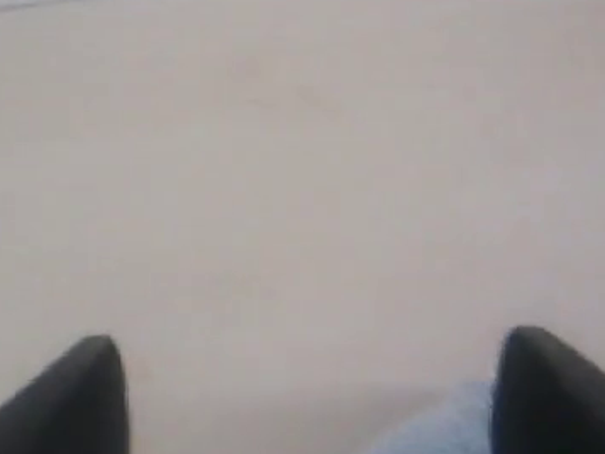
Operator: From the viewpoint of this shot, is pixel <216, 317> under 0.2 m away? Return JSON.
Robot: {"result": false}
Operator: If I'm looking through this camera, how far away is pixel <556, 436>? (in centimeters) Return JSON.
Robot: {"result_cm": 9.8}
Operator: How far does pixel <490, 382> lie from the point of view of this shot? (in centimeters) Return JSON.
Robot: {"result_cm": 31.4}
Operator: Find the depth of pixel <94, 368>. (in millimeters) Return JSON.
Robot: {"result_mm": 102}
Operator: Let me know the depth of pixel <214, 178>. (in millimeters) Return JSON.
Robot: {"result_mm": 401}
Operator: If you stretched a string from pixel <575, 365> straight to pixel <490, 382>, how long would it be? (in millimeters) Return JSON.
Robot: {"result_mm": 217}
